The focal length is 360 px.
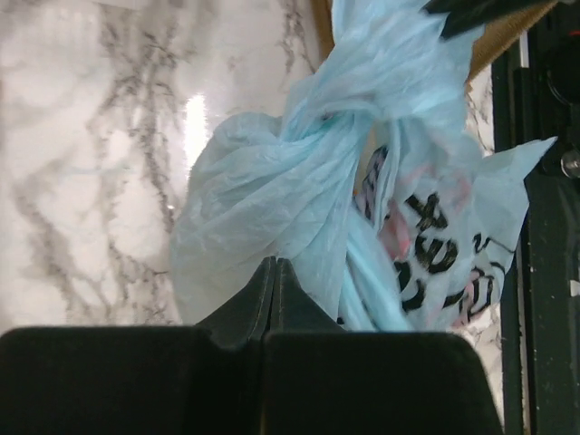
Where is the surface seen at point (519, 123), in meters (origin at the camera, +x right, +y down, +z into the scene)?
(0.231, -0.100, 0.357)

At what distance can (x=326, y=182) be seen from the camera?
5.54 inches

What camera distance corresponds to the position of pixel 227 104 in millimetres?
305

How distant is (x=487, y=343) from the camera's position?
0.342m

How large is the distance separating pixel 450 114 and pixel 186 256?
12.6 cm

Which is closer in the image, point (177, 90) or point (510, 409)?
point (177, 90)

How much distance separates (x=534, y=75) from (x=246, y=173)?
36.4 cm

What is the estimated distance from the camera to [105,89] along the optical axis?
288 millimetres

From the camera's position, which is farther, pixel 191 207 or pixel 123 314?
pixel 123 314

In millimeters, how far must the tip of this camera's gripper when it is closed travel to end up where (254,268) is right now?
11

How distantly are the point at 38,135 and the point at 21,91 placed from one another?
0.036 metres

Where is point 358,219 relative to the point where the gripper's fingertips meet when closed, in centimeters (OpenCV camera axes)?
(3.4, -2.0, 0.1)

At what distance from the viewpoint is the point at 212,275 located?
0.539 ft

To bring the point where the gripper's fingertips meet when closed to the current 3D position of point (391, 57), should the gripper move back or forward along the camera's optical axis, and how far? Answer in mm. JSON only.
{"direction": "back", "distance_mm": 35}

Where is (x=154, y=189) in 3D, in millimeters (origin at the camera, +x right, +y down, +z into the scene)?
(-114, -26, 292)

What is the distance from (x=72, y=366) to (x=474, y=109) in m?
0.395

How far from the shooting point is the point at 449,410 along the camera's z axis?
0.029 meters

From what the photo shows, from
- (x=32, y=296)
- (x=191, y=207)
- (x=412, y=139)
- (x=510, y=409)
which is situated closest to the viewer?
(x=412, y=139)

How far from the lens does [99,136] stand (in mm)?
285

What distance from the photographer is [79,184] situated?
282mm

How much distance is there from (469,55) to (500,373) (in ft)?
1.110

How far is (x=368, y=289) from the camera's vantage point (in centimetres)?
14.8

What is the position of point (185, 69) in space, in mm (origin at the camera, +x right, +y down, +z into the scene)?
(-91, -130, 300)

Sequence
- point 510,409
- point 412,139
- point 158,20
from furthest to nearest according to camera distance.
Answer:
point 510,409 → point 158,20 → point 412,139

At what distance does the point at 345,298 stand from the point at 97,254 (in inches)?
8.78

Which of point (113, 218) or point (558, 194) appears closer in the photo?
point (113, 218)

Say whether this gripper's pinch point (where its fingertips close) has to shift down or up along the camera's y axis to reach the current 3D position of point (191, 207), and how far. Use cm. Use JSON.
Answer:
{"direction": "up", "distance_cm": 2.5}
